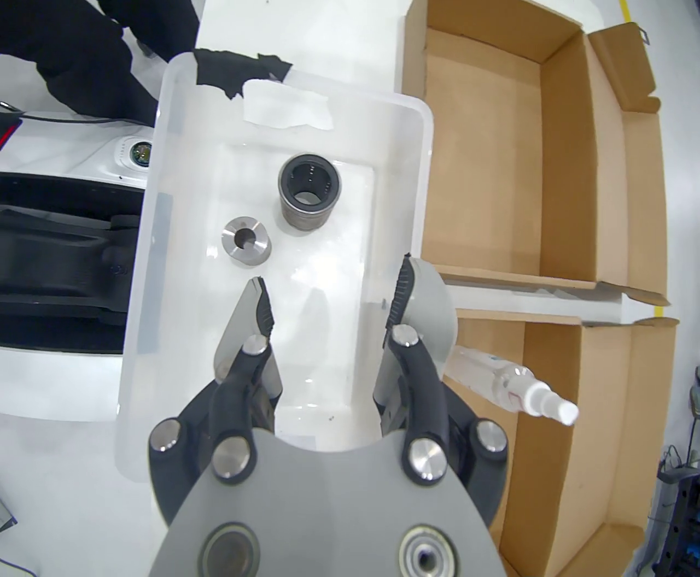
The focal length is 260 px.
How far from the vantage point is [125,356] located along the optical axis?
160mm

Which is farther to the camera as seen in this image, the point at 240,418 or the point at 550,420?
the point at 550,420

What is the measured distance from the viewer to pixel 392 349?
0.277 feet

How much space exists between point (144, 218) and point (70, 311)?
1.939 ft

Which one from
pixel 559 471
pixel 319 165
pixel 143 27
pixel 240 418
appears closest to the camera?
pixel 240 418

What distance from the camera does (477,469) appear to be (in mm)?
61

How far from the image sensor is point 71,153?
434 millimetres

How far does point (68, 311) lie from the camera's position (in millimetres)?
527

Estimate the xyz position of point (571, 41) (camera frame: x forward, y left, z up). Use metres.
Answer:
(0.281, -0.286, 0.292)

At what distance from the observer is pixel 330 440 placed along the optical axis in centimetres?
27.8

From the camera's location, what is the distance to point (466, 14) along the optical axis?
28.1cm

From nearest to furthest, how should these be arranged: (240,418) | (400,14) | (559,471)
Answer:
(240,418)
(559,471)
(400,14)

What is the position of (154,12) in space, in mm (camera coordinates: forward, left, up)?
(423, 336, 478)

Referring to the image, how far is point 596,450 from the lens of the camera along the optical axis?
11.07 inches

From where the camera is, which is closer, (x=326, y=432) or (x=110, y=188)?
(x=326, y=432)

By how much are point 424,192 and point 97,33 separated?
1.832 ft

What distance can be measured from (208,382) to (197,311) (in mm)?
73

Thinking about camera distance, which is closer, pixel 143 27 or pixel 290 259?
pixel 290 259

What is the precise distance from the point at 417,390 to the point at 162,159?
20.3 centimetres

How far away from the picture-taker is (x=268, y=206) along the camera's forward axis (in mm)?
272

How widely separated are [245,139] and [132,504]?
0.855 metres

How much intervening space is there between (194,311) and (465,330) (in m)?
0.296

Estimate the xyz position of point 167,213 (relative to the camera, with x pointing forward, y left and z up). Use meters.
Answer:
(0.185, 0.125, 0.046)
